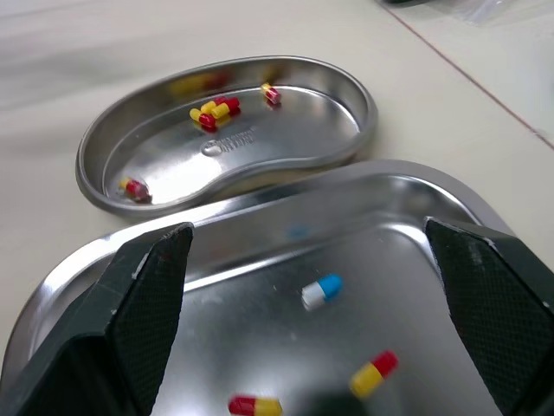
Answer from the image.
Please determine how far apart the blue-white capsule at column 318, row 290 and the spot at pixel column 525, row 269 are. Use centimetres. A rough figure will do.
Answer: The vector from the blue-white capsule at column 318, row 290 to the spot at pixel column 525, row 269 has a length of 10 cm.
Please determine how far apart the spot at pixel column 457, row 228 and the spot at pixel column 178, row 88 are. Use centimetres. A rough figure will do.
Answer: The vector from the spot at pixel column 457, row 228 to the spot at pixel column 178, row 88 has a length of 22 cm.
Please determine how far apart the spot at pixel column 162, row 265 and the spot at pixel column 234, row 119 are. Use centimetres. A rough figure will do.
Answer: The vector from the spot at pixel column 162, row 265 to the spot at pixel column 234, row 119 has a length of 19 cm.
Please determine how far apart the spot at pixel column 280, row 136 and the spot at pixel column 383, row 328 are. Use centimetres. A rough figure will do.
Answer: The vector from the spot at pixel column 280, row 136 to the spot at pixel column 383, row 328 has a length of 14 cm.
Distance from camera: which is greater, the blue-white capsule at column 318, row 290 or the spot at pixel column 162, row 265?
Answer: Of the blue-white capsule at column 318, row 290 and the spot at pixel column 162, row 265, the one sitting further away is the blue-white capsule at column 318, row 290.
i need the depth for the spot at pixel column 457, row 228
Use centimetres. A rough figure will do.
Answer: The z-distance from the camera to the spot at pixel column 457, row 228 is 8 cm.
